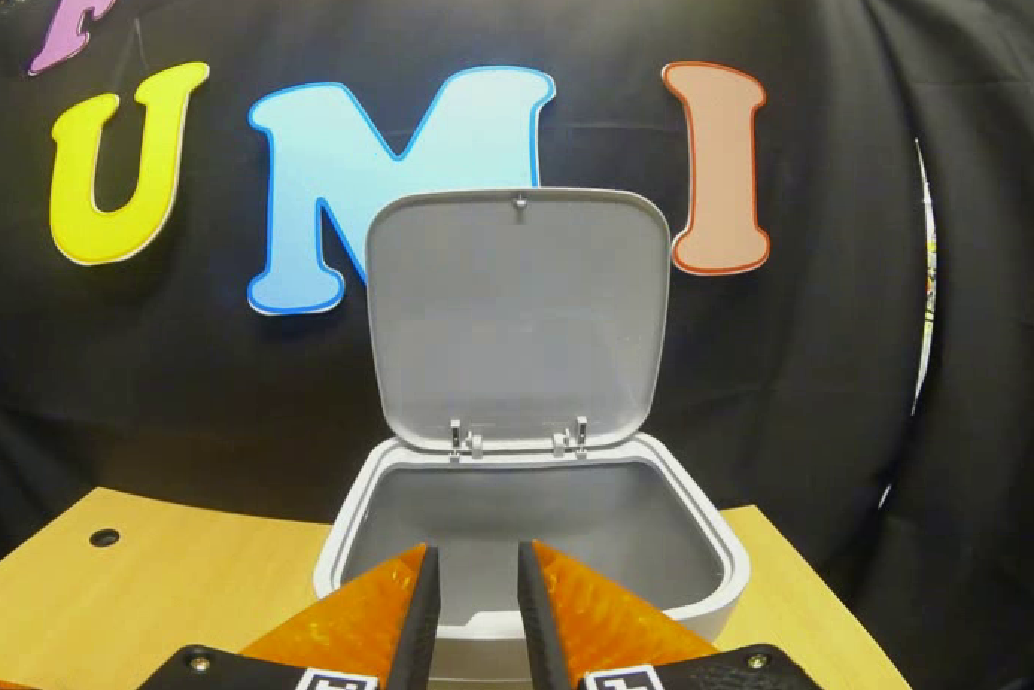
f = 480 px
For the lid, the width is 19 centimetres.
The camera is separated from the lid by 28 centimetres.
